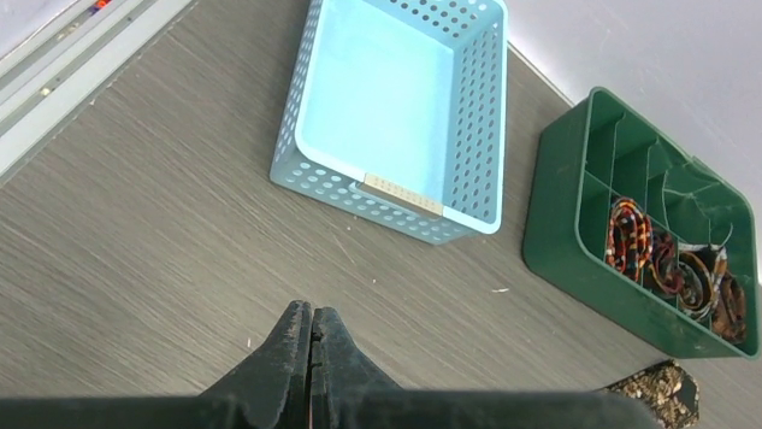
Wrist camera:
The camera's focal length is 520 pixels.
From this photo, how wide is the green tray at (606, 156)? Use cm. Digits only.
32.5
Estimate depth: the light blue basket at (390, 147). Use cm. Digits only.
54.7
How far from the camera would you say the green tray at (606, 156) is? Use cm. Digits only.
61.5
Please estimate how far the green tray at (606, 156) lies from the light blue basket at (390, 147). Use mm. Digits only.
276
